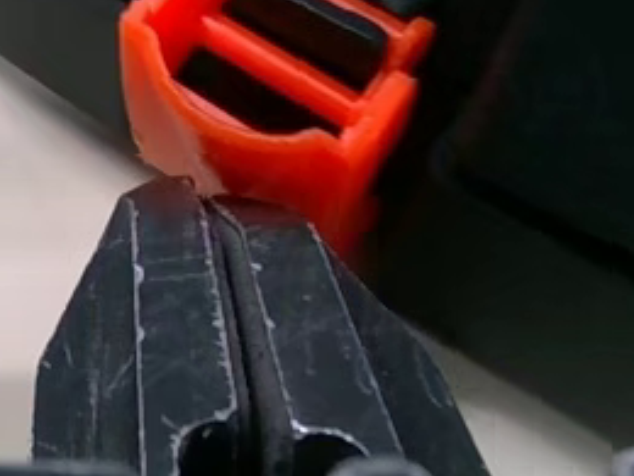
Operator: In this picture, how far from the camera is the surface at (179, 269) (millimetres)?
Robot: Roughly 79 mm from the viewpoint.
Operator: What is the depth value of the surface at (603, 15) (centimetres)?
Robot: Its depth is about 8.2 cm.
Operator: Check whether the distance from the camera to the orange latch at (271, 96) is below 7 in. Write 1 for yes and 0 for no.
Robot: 1
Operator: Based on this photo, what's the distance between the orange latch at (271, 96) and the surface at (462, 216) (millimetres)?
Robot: Roughly 23 mm in a straight line.
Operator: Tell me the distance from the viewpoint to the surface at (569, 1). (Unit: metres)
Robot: Depth: 0.082 m.
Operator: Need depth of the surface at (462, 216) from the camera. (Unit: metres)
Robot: Roughly 0.101 m from the viewpoint.
